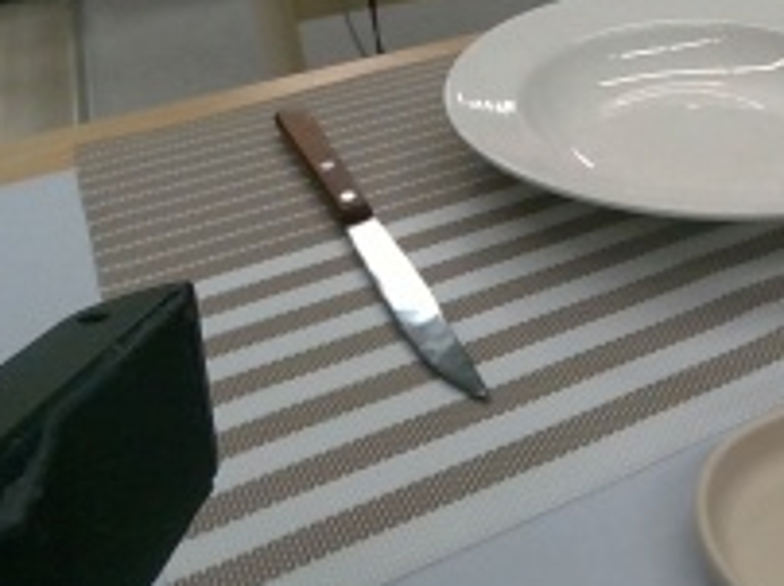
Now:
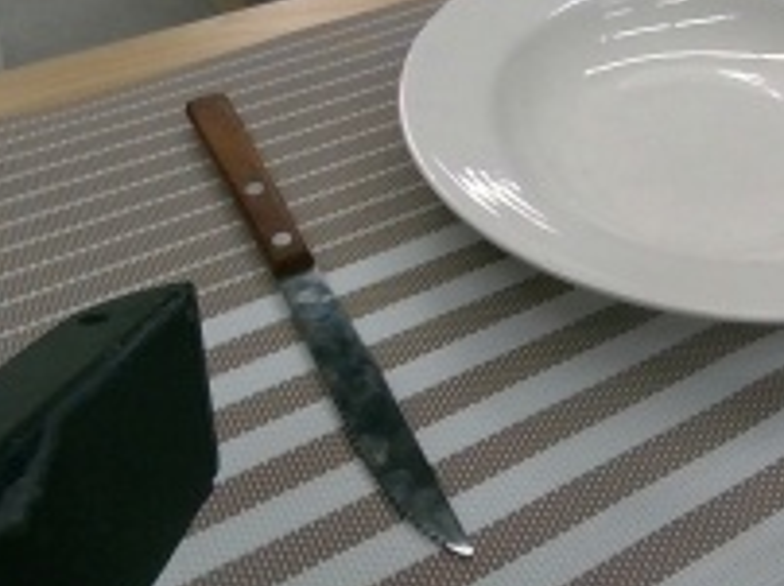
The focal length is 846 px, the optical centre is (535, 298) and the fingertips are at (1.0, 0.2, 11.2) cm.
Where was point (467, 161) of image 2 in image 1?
[500, 133]
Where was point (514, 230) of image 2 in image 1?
[534, 168]
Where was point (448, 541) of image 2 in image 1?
[472, 390]
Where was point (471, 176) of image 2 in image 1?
[502, 142]
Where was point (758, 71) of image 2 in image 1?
[739, 78]
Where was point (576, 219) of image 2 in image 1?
[587, 171]
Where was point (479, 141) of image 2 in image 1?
[510, 121]
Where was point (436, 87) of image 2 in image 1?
[476, 85]
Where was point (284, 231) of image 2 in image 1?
[350, 191]
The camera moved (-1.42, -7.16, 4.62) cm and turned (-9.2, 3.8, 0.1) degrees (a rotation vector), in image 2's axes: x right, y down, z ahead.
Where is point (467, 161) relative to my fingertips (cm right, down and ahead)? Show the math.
Match in image 1: (500, 133)
Lens distortion: small
With the camera's turn undone = (500, 133) rotated by (9.2, -3.8, -0.1) degrees = (440, -15)
Disparity in y = -15 - 161 = -176 px
Pixels from centre = -15 - 298 = -313 px
Depth = (focal length * move down - pixels from centre * move ahead) / disparity = (846 * (-7.16) - (-313) * 4.62) / (-176) = (-6057.36 - (-1446.06)) / (-176) = -4611.3 / (-176) = 26.2 cm
Right of the camera = (x - centre x) * depth / focal length = (467 - 535) * 26.2 / 846 = -2.1 cm
Down from the camera = (y - centre y) * depth / focal length = (161 - 298) * 26.2 / 846 = -4.2 cm
Offset = (right, down, depth) - fingertips = (-2.1, -4.2, 26.2) - (1.0, 0.2, 11.2) = (-3.1, -4.4, 15.0) cm
Between the fingers? no
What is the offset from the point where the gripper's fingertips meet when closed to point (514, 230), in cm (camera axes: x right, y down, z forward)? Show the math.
Match in image 1: (534, 168)
Lens distortion: small
With the camera's turn undone = (534, 168) rotated by (9.2, -3.8, -0.1) degrees = (476, 24)
Disparity in y = 24 - 230 = -206 px
Pixels from centre = 24 - 298 = -274 px
Depth = (focal length * move down - pixels from centre * move ahead) / disparity = (846 * (-7.16) - (-274) * 4.62) / (-206) = (-6057.36 - (-1265.88)) / (-206) = -4791.48 / (-206) = 23.3 cm
Right of the camera = (x - centre x) * depth / focal length = (514 - 535) * 23.3 / 846 = -0.6 cm
Down from the camera = (y - centre y) * depth / focal length = (230 - 298) * 23.3 / 846 = -1.9 cm
Offset = (right, down, depth) - fingertips = (-0.6, -1.9, 23.3) - (1.0, 0.2, 11.2) = (-1.6, -2.1, 12.1) cm
Between the fingers? no
